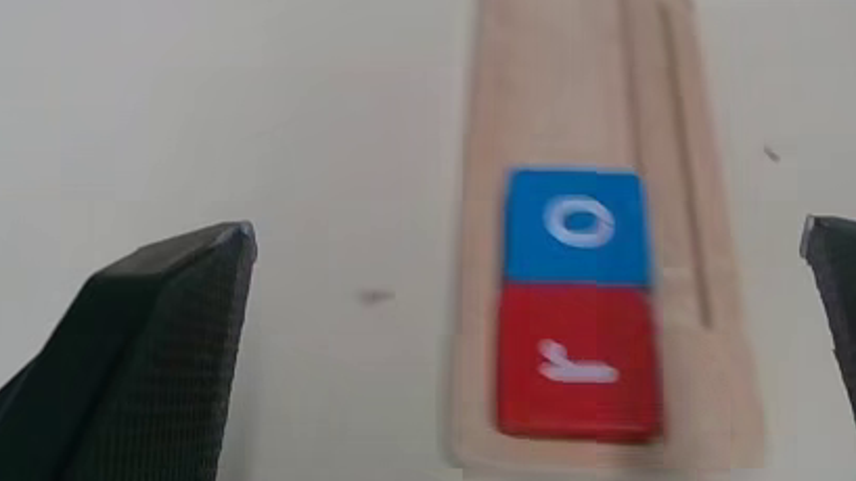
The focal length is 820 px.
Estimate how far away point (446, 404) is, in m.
0.16
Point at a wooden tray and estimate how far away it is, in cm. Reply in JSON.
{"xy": [584, 72], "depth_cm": 22.2}
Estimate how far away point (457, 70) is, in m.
0.22
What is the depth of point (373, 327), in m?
0.17
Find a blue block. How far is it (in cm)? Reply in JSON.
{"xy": [576, 224], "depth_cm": 17.6}
